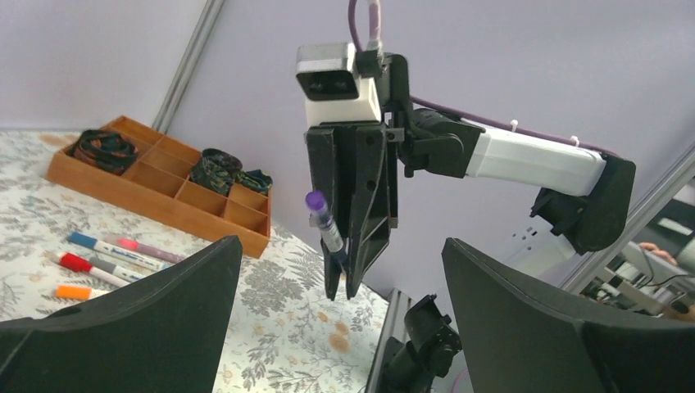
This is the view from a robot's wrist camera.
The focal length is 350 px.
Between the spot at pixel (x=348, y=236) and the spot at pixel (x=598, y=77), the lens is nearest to the spot at pixel (x=348, y=236).
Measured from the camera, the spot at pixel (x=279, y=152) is eighty-seven centimetres away.
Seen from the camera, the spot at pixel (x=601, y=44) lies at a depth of sixty-eight centimetres.
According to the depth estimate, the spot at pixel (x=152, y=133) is seventy-five centimetres from the camera.
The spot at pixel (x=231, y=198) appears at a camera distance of seventy-two centimetres.
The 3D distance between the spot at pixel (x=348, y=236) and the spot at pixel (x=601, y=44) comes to seventy-three centimetres.
